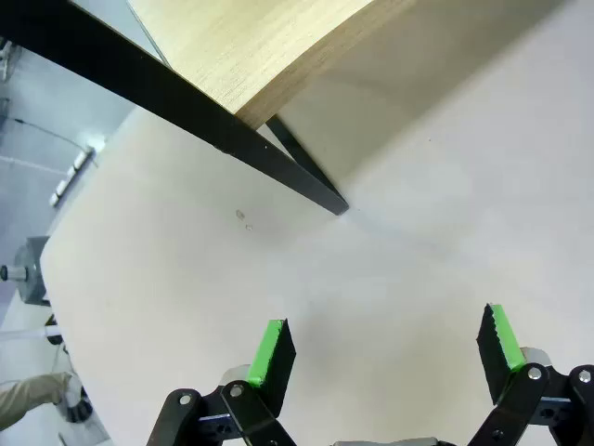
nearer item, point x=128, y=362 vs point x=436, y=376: Point x=436, y=376.
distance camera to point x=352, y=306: 9.3in.
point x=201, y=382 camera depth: 9.7in.
